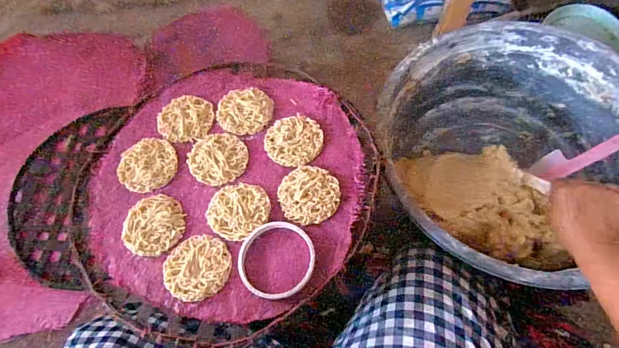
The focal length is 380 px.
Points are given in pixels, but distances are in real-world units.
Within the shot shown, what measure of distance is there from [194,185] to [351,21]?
661 millimetres

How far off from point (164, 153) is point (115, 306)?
0.647ft

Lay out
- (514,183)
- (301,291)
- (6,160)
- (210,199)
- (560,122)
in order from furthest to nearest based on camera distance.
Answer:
(6,160) > (560,122) > (514,183) > (210,199) > (301,291)

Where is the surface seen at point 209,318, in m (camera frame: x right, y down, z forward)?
(-0.111, 0.160, 0.420)

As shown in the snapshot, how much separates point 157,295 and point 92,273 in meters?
0.09

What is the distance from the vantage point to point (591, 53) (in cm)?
59.0

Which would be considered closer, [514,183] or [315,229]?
[315,229]

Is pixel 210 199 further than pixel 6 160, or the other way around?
pixel 6 160

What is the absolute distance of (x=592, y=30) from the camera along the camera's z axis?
2.572ft

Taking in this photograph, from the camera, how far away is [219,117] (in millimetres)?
531

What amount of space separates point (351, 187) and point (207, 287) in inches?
8.17

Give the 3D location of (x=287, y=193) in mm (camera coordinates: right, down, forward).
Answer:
(-27, 24, 474)

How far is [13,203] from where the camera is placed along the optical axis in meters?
0.71

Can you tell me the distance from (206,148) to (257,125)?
0.251 feet

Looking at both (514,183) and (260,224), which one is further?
(514,183)

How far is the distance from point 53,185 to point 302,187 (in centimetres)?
55.6

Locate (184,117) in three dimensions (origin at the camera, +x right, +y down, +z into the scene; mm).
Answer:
(-175, -79, 532)

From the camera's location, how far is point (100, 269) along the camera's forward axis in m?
0.46

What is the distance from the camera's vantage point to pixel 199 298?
0.43 m

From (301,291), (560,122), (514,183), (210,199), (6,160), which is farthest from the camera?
(6,160)

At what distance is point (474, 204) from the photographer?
55.9cm

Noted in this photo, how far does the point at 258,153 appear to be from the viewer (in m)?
0.51

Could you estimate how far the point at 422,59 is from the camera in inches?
24.31
